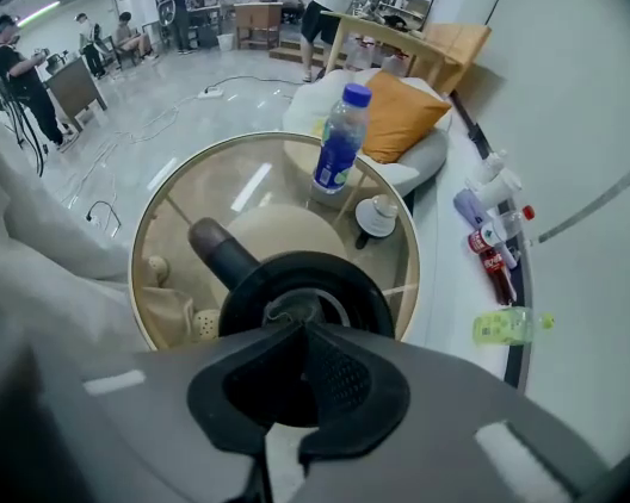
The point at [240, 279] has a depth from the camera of 0.09m.
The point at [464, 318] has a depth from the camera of 0.38m.
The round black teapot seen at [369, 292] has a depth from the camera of 0.10m.
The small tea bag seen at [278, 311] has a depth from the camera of 0.12m.
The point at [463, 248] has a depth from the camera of 0.45m.
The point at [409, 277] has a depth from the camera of 0.35m.
